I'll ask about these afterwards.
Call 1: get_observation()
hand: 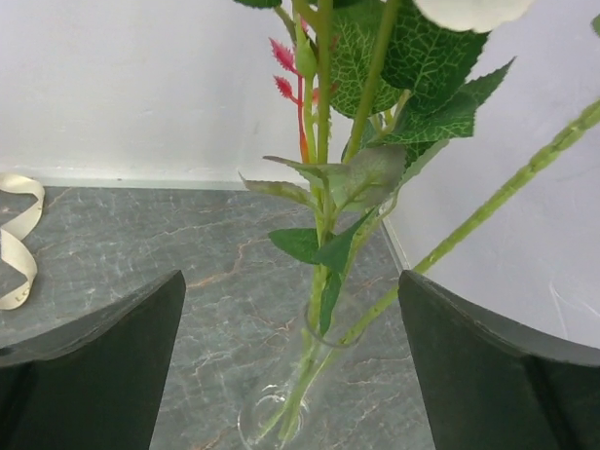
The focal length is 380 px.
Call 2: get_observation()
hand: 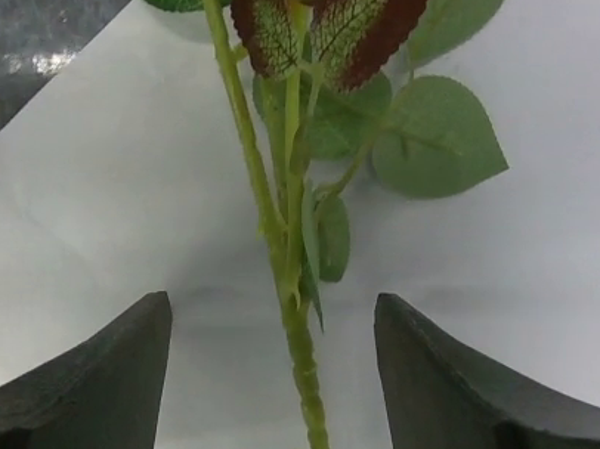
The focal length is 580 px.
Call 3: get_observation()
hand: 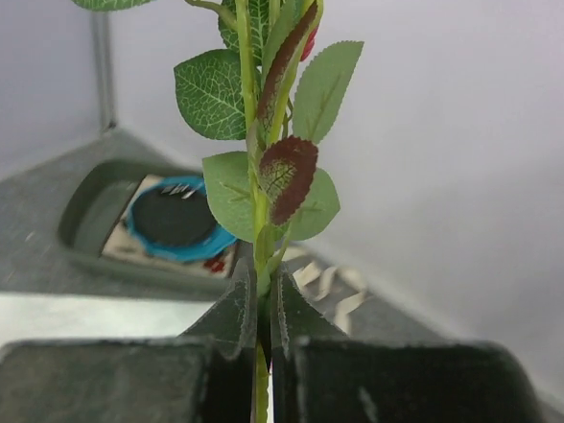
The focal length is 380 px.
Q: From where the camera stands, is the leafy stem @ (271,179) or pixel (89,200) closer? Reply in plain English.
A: It's the leafy stem @ (271,179).
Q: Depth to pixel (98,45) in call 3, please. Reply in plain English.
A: Looks like 30.7 inches.
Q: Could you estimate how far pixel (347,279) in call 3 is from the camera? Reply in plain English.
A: Estimated at 27.7 inches.
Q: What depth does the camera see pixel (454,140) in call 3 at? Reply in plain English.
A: It's 21.2 inches away.
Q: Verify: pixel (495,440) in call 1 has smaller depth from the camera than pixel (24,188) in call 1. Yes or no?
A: Yes.
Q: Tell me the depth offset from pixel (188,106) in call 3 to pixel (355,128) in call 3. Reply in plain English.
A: That's about 18.9 inches.
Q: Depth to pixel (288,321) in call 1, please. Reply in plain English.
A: That's 16.9 inches.
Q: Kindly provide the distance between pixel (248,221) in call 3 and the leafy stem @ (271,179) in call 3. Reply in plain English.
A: I'd say 1.9 inches.
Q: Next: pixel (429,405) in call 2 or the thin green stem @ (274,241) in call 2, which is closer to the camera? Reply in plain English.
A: Closer: pixel (429,405) in call 2
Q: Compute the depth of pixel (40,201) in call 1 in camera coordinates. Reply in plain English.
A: Roughly 17.9 inches.
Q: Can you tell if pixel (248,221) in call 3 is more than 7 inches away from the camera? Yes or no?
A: No.
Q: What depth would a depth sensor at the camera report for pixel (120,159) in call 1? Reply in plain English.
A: It's about 20.2 inches away.
